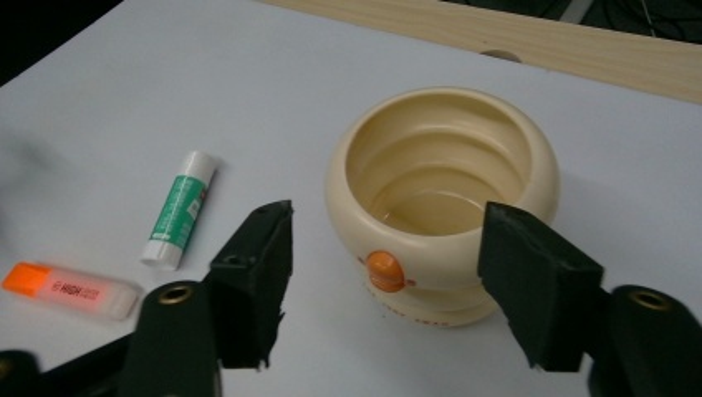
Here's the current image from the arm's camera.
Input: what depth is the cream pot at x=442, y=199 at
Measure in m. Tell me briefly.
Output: The distance between the lens and the cream pot at x=442, y=199 is 0.206 metres.
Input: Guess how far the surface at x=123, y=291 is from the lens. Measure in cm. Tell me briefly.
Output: The depth of the surface at x=123, y=291 is 25.4 centimetres.
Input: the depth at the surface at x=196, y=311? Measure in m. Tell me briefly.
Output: The surface at x=196, y=311 sits 0.061 metres from the camera.
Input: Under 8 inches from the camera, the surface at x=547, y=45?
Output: No
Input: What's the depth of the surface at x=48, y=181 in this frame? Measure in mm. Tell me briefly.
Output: The distance between the lens and the surface at x=48, y=181 is 357 millimetres.
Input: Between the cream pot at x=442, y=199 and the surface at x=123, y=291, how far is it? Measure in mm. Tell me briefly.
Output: The surface at x=123, y=291 and the cream pot at x=442, y=199 are 229 millimetres apart.
